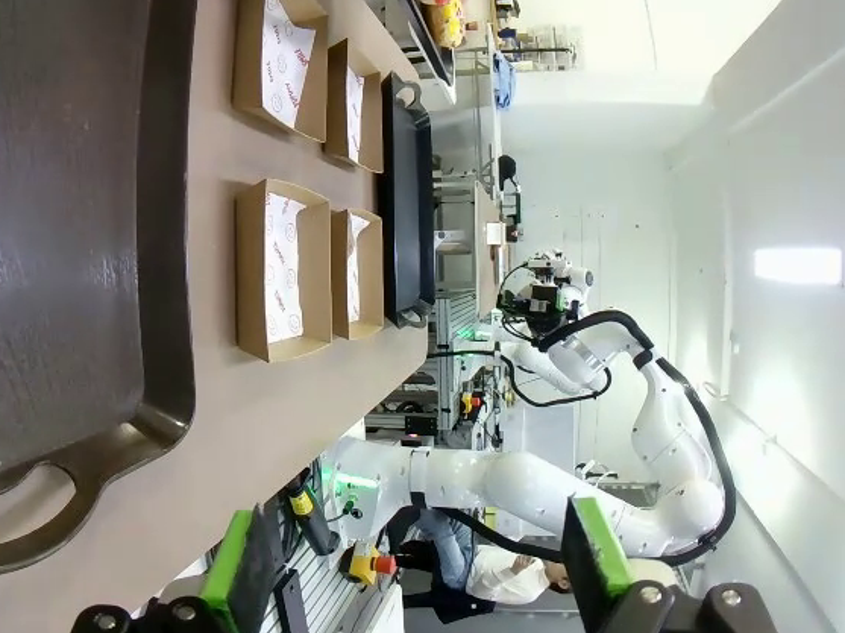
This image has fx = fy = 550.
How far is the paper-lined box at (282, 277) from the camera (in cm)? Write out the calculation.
Real size: about 15.7 cm
Opposite edges: (281, 181), (284, 358)
Size in the image = sqrt((284 - 281)^2 + (358 - 181)^2) = 177 px
Depth = focal length * real size / size in the image = 550 * 15.7 / 177 = 48.8 cm
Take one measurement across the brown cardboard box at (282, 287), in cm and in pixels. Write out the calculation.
Real size: about 15.7 cm
Opposite edges: (281, 181), (284, 358)
Size in the image = sqrt((284 - 281)^2 + (358 - 181)^2) = 177 px
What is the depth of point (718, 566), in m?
3.416
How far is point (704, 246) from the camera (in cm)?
406.2
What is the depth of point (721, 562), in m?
3.362
